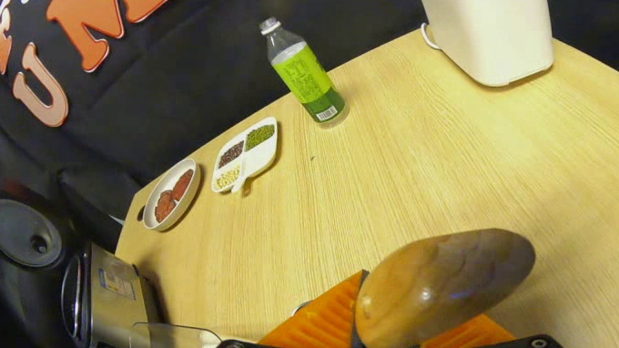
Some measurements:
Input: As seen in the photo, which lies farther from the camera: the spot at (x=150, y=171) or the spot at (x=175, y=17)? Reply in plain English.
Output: It's the spot at (x=150, y=171).
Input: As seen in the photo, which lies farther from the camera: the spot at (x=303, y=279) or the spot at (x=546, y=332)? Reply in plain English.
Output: It's the spot at (x=303, y=279).
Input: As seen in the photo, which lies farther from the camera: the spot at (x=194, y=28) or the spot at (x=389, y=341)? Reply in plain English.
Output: It's the spot at (x=194, y=28).
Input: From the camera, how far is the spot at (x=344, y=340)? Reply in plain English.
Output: Estimated at 3.5 inches.
